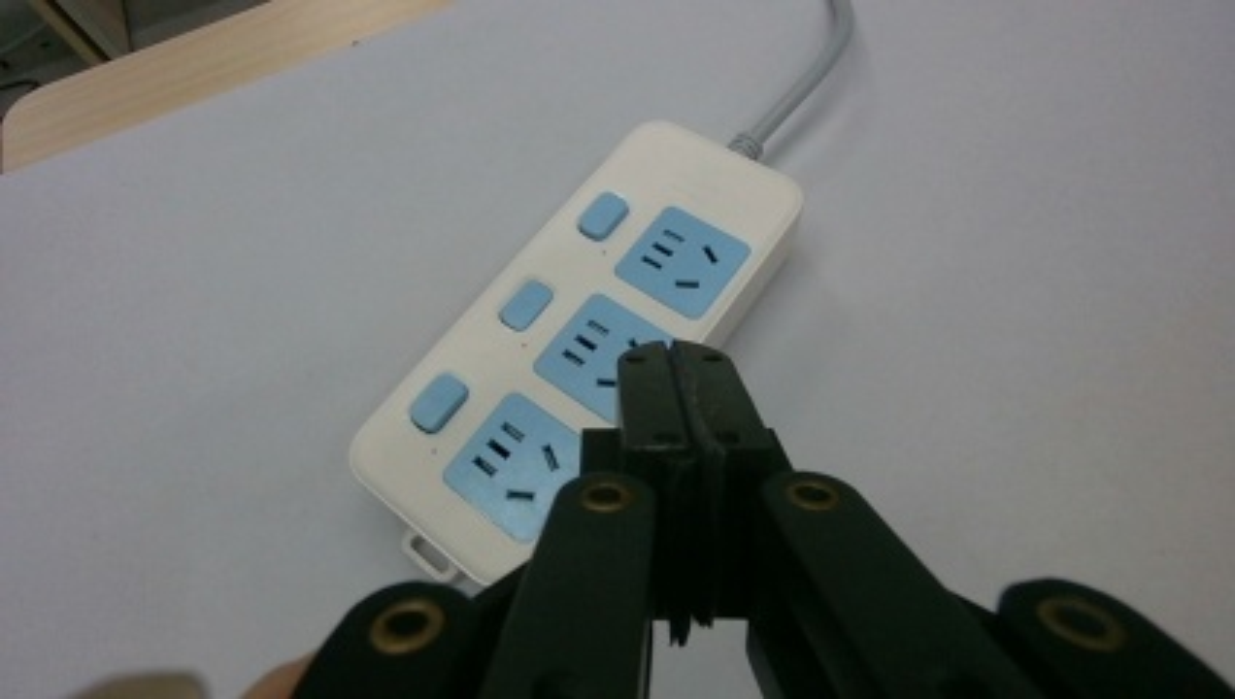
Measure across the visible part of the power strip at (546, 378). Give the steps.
True span ≈ 16.3 cm
Edge pixels: (411, 528), (743, 161)
Apparent span = √((743 - 411)² + (528 - 161)²) = 495 px
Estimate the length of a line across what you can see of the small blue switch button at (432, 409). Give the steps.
True span ≈ 1.8 cm
Edge pixels: (417, 425), (460, 382)
Apparent span = √((460 - 417)² + (425 - 382)²) = 61 px
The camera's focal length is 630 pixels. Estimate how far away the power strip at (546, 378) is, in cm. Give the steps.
Distance = focal length · true span / apparent span = 630 · 16.3 / 495 = 20.7 cm
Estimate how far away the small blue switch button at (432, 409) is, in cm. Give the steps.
Distance = focal length · true span / apparent span = 630 · 1.8 / 61 = 18.6 cm
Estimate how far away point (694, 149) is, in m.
0.230
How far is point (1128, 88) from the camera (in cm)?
26.8
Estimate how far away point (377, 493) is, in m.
0.185
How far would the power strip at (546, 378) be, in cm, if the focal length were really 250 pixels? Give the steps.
Distance = focal length · true span / apparent span = 250 · 16.3 / 495 = 8.2 cm
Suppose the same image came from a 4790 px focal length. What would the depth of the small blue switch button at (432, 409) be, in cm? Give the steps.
Distance = focal length · true span / apparent span = 4790 · 1.8 / 61 = 141.3 cm
